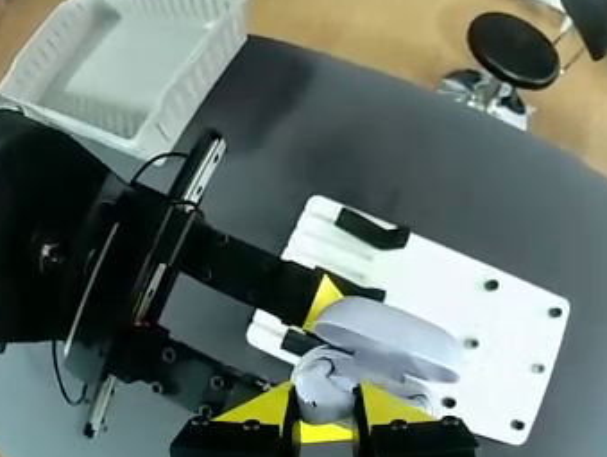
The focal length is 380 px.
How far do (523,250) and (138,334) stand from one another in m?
0.368

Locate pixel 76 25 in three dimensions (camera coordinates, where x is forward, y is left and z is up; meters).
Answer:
(0.482, 0.385, 0.340)

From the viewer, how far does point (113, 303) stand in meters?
0.122

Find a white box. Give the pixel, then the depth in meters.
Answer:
[129,56], 0.481 meters

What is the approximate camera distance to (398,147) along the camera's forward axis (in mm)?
399

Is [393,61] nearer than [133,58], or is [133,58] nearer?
[133,58]

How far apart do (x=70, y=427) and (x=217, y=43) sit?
472 millimetres

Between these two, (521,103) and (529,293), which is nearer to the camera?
(529,293)

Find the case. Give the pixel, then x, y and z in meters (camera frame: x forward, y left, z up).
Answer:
[391,344], at (0.108, -0.026, -0.035)

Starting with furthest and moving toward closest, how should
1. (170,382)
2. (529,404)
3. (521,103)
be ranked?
(521,103) → (529,404) → (170,382)

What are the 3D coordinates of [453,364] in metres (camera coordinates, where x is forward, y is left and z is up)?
(0.108, -0.047, -0.043)

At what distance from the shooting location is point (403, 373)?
0.114 meters

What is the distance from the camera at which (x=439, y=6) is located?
4.787ft

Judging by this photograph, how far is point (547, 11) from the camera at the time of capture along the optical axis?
1434mm

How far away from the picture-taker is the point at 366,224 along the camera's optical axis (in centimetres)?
34.5

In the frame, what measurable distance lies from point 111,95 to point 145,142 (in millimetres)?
176

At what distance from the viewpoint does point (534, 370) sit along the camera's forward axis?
30.4 centimetres

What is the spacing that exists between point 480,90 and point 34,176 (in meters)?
1.431

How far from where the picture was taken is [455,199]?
374 millimetres
